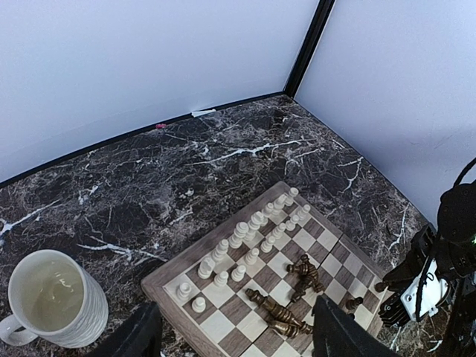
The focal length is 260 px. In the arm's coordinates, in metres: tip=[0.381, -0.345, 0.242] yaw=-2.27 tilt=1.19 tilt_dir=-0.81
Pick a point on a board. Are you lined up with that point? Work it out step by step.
Board: pixel (232, 329)
Going straight down, the gripper lands at: (190, 353)
Error right in the image ≈ 0.046 m
Error up in the image ≈ 0.031 m
Image right, in the arm's axes = (cos(yaw), sin(yaw)) = (cos(-2.27), sin(-2.27)) = (-0.644, -0.765)
Image up, in the arm's axes = (-sin(yaw), cos(yaw)) = (0.765, -0.644)
Move = error right × image right + error up × image up = 0.046 × (-0.644, -0.765) + 0.031 × (0.765, -0.644) = (-0.006, -0.055) m
New position = tip + move = (0.381, -0.345) + (-0.006, -0.055) = (0.375, -0.400) m
Distance to move = √((-0.006)² + (-0.055)²) = 0.055 m
Lined up (within 0.02 m)? 0.055 ≥ 0.02, so no
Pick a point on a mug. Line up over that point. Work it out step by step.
Mug: pixel (58, 303)
Going straight down, the gripper lands at: (190, 353)
Error right in the image ≈ -0.169 m
Error up in the image ≈ 0.032 m
Image right, in the arm's axes = (cos(yaw), sin(yaw)) = (cos(-2.27), sin(-2.27)) = (-0.644, -0.765)
Image up, in the arm's axes = (-sin(yaw), cos(yaw)) = (0.765, -0.644)
Move = error right × image right + error up × image up = -0.169 × (-0.644, -0.765) + 0.032 × (0.765, -0.644) = (0.133, 0.109) m
New position = tip + move = (0.381, -0.345) + (0.133, 0.109) = (0.514, -0.236) m
Distance to move = √(0.133² + 0.109²) = 0.172 m
Lined up to begin with (within 0.02 m)? 0.172 ≥ 0.02, so no
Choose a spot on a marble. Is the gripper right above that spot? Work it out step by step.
Marble: pixel (123, 206)
Going straight down, the gripper lands at: (190, 353)
Error right in the image ≈ -0.118 m
Error up in the image ≈ 0.198 m
Image right, in the arm's axes = (cos(yaw), sin(yaw)) = (cos(-2.27), sin(-2.27)) = (-0.644, -0.765)
Image up, in the arm's axes = (-sin(yaw), cos(yaw)) = (0.765, -0.644)
Move = error right × image right + error up × image up = -0.118 × (-0.644, -0.765) + 0.198 × (0.765, -0.644) = (0.227, -0.037) m
New position = tip + move = (0.381, -0.345) + (0.227, -0.037) = (0.608, -0.382) m
Distance to move = √(0.227² + (-0.037)²) = 0.230 m
Lined up (within 0.02 m)? 0.230 ≥ 0.02, so no
